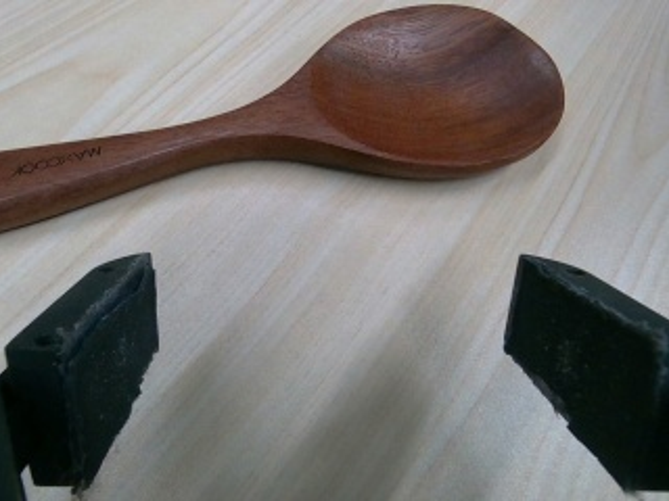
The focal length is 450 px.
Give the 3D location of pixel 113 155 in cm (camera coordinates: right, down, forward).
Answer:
(-6.5, -2.8, 12.7)

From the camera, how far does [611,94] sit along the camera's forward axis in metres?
0.190

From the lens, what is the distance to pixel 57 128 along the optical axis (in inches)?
5.67

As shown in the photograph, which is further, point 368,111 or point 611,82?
point 611,82

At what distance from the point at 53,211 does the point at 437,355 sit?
11.8 cm

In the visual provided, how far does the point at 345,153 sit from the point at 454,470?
9.3 cm

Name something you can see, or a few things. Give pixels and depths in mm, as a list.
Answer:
- spoon [241,115]: 139 mm

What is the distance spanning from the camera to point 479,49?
169mm

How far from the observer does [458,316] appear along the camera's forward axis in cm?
13.5

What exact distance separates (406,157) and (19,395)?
0.118 metres

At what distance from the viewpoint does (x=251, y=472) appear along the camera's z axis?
0.108m

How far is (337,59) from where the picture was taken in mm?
157

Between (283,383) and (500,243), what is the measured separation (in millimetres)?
82

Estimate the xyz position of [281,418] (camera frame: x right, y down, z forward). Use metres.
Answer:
(-0.014, 0.043, 0.114)

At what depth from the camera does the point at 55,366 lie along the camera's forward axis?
0.191 feet

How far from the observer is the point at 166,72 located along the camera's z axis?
162mm

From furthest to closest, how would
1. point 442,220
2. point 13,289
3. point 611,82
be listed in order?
point 611,82 > point 442,220 > point 13,289

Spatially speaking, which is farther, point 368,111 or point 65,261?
point 368,111
